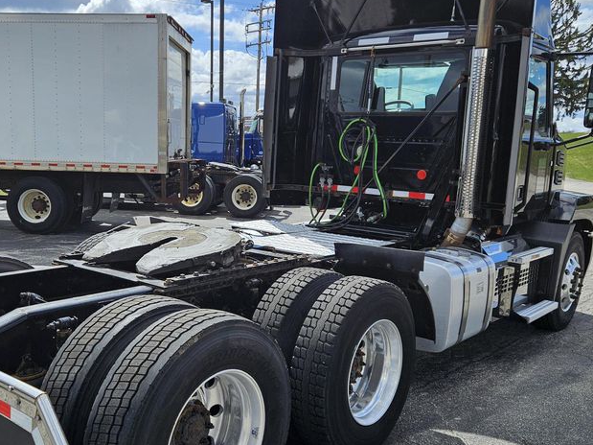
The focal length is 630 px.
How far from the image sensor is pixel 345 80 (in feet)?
19.1

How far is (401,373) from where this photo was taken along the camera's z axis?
12.4 ft

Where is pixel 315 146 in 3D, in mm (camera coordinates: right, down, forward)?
(169, -715, 5987)

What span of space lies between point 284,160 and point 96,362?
154 inches

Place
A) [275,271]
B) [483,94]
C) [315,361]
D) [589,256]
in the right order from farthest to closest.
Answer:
[589,256] → [483,94] → [275,271] → [315,361]

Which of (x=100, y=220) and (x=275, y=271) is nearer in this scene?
(x=275, y=271)

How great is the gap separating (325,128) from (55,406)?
4.15 meters

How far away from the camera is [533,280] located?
19.6 feet

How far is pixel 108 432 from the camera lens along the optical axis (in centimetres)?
214

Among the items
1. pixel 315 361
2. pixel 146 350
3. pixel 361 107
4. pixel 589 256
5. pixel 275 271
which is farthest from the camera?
pixel 589 256

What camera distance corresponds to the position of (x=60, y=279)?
3.63 meters

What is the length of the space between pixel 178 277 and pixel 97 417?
127cm

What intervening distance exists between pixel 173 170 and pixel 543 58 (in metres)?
8.30

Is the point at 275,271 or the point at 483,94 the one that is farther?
the point at 483,94

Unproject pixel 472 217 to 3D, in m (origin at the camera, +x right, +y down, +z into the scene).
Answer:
(1.34, -0.04, 5.02)

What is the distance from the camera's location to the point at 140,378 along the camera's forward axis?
2.24 metres

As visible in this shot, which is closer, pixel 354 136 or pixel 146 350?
pixel 146 350

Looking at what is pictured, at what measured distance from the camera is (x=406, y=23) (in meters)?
5.75

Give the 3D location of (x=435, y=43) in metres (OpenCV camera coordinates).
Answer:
(1.11, -1.45, 5.28)

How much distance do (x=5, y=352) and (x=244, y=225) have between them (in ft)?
9.00

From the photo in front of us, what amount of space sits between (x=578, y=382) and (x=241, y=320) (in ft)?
11.1

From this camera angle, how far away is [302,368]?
3237mm

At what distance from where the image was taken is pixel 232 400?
2.81m
